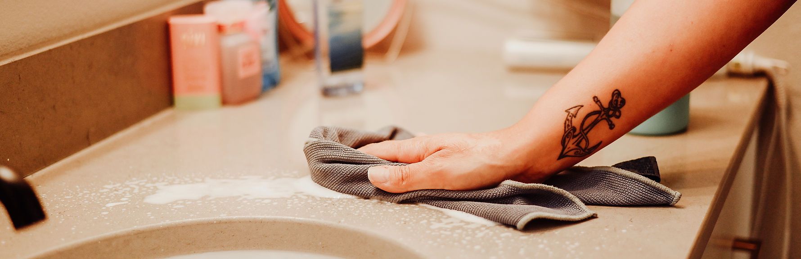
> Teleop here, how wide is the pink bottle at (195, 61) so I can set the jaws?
approx. 0.061 m
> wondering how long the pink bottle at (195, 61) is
approx. 0.123 m
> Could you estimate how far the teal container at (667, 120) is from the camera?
approx. 1.077 m
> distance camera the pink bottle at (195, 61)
approx. 1.204 m
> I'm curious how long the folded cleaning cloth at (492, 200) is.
approx. 0.362 m
